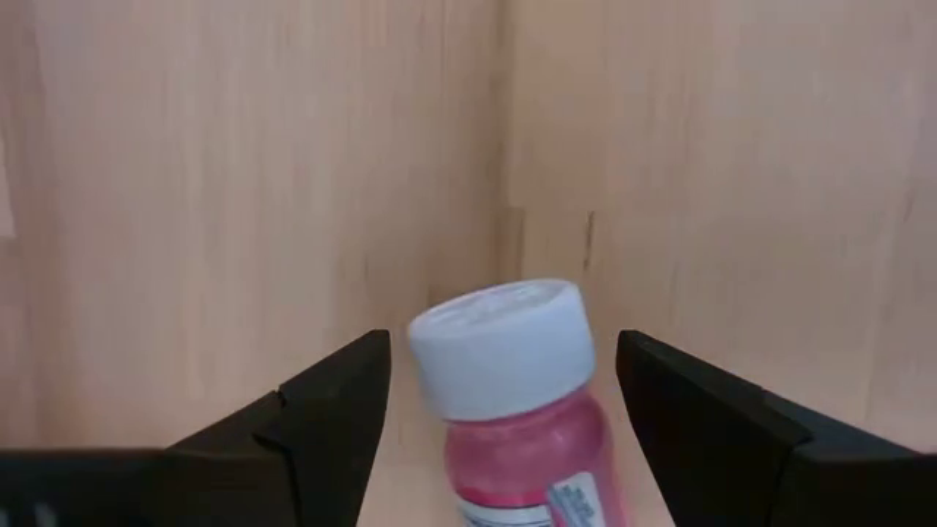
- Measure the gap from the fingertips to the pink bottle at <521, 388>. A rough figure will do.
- 2cm
